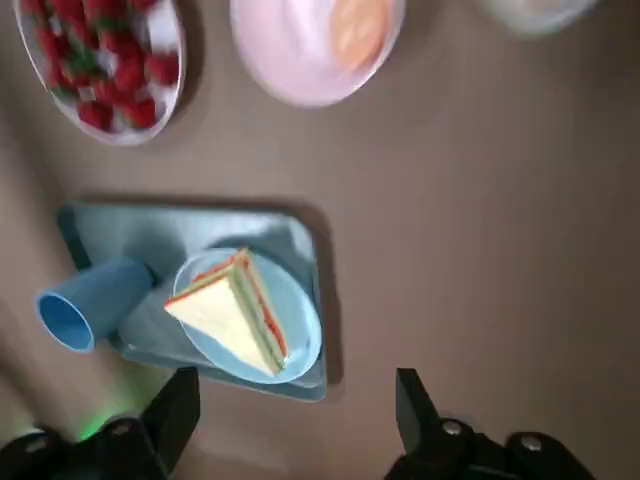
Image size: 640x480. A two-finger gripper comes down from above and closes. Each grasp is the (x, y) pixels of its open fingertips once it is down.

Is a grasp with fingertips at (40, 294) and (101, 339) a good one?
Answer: No

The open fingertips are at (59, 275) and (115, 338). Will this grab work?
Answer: Yes

